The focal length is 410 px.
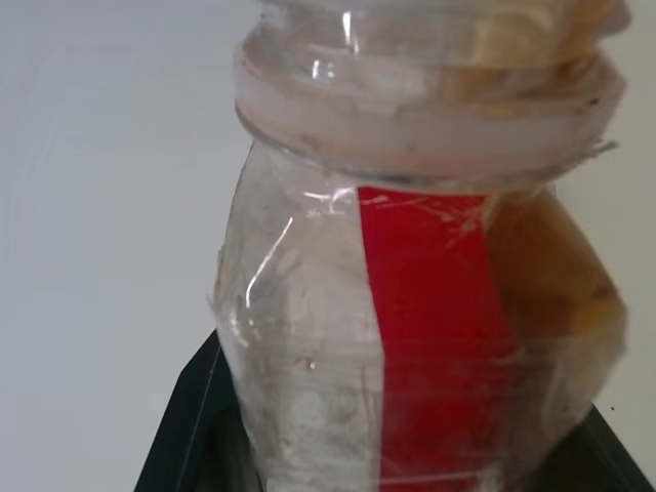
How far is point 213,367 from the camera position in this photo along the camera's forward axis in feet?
0.230

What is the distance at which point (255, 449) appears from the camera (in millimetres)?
70

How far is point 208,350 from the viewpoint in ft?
0.243

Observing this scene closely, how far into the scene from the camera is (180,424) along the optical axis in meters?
0.062

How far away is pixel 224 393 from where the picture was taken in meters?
0.066

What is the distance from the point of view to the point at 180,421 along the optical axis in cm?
6.2

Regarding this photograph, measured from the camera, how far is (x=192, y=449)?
58 mm
